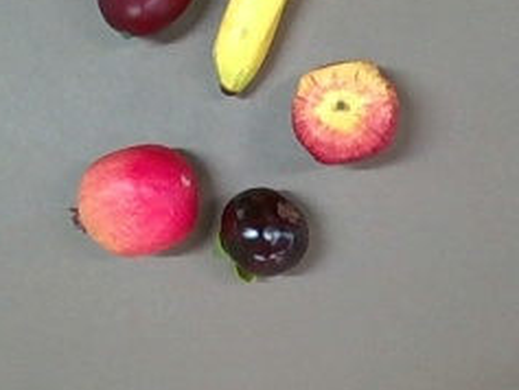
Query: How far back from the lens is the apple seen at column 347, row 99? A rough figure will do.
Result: Approximately 53 centimeters.
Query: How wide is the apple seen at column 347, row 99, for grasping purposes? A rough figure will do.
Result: Approximately 7 centimeters.
